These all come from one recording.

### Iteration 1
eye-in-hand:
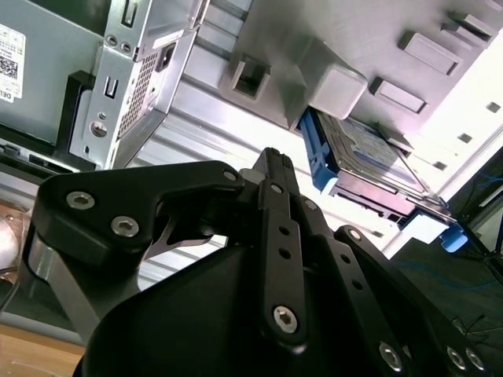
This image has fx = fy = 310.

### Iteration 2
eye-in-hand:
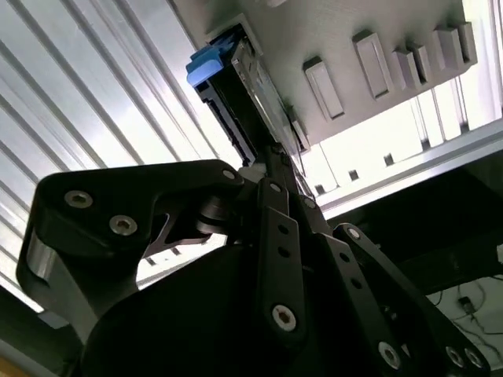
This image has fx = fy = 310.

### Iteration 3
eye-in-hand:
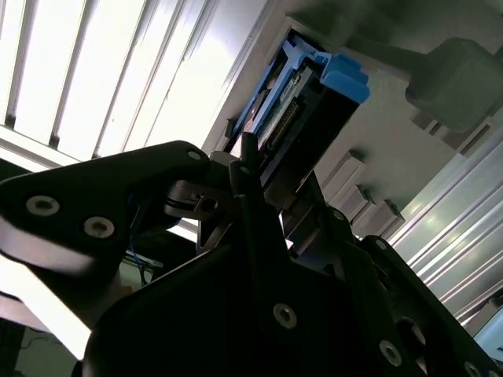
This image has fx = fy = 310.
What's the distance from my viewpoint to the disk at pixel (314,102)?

113 mm

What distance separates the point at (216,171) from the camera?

120 mm

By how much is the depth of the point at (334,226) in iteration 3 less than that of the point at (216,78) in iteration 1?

211 mm

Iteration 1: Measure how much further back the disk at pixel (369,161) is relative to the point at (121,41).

85 mm

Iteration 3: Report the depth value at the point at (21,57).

254 mm

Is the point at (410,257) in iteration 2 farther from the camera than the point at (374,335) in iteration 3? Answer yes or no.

yes

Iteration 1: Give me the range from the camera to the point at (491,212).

1234 mm

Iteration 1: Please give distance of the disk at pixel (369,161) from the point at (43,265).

214 mm

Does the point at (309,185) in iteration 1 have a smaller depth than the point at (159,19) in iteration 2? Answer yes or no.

no

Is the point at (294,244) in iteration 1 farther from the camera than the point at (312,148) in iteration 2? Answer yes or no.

no

